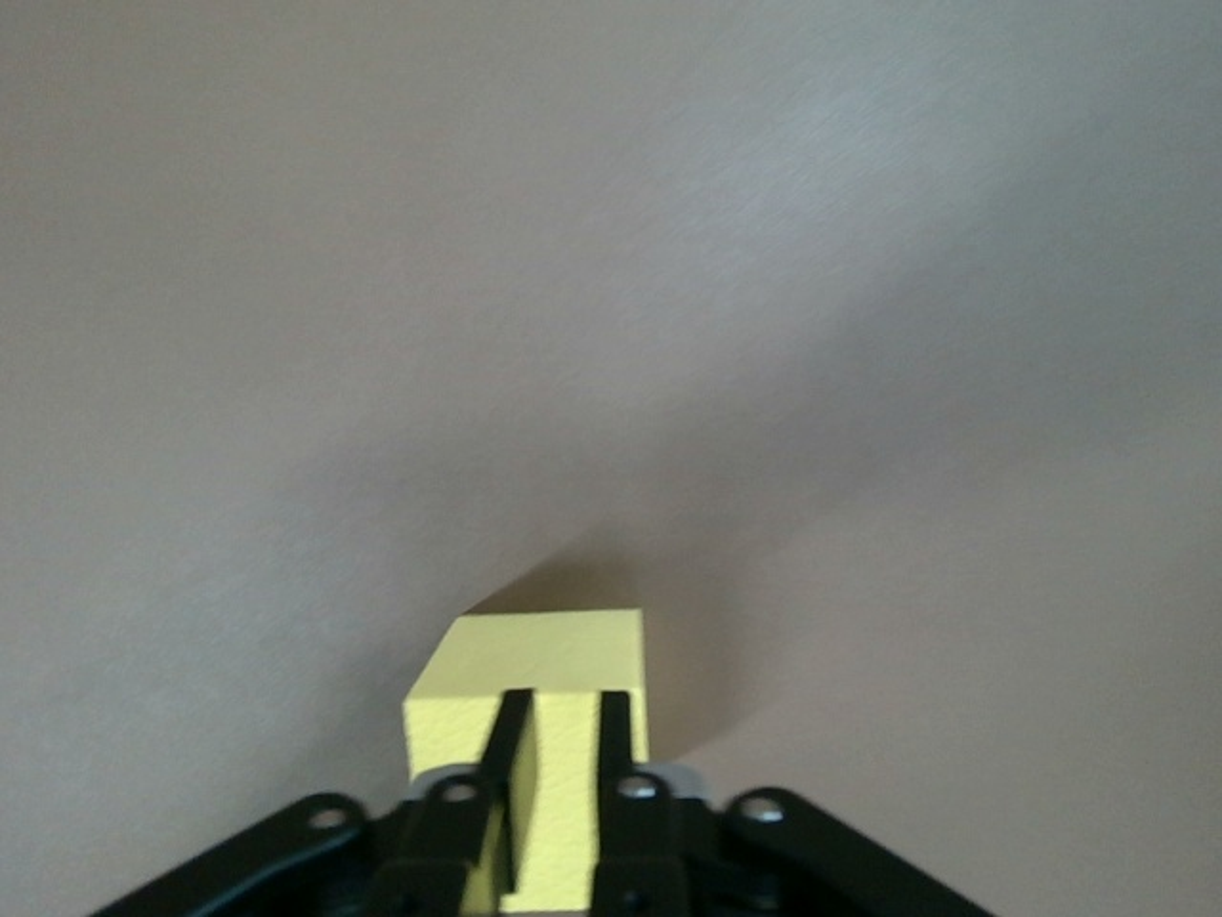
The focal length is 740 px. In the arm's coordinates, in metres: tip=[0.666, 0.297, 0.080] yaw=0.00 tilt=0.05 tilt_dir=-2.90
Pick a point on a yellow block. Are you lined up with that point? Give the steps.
Yellow block: pixel (562, 654)
Where the gripper would land: (578, 676)
Offset right in the picture: about -0.006 m
Offset up in the picture: about -0.001 m
Picture right, in the arm's axes = (cos(yaw), sin(yaw)) = (cos(0.00), sin(0.00)) = (1.000, 0.000)
Picture up, in the arm's axes = (-sin(yaw), cos(yaw)) = (0.000, 1.000)
Move = offset right * picture right + offset up * picture up = -0.006 * (1.000, 0.000) + (-0.001) * (0.000, 1.000) = (-0.006, -0.001) m
New position = tip + move = (0.666, 0.297) + (-0.006, -0.001) = (0.660, 0.296) m
Length of the move = sqrt((-0.006)^2 + (-0.001)^2) = 0.006 m
Lined up (within 0.02 m)? 0.006 < 0.02, so yes
